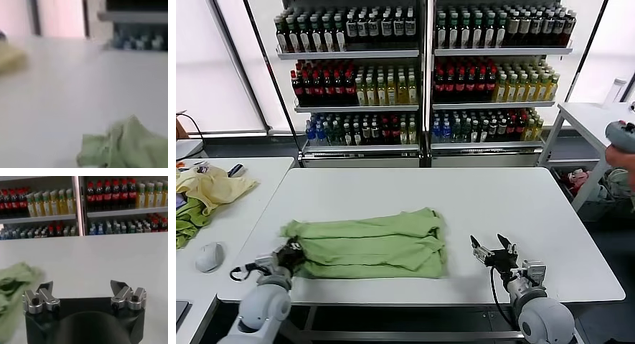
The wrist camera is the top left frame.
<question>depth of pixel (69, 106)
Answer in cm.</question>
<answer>Along the camera's viewing axis, pixel (69, 106) is 40.8 centimeters out.</answer>
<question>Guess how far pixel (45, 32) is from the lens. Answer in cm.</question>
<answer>Measured from the camera, pixel (45, 32) is 239.3 centimeters away.</answer>
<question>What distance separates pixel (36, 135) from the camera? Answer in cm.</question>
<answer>Relative to the camera, pixel (36, 135) sits at a depth of 35.2 centimeters.</answer>
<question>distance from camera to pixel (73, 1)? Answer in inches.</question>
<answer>Pixel (73, 1) has a depth from the camera of 88.0 inches.</answer>
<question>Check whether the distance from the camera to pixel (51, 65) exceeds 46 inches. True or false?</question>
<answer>false</answer>
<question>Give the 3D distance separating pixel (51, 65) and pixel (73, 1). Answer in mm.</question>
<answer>The direct distance between pixel (51, 65) and pixel (73, 1) works out to 1763 millimeters.</answer>
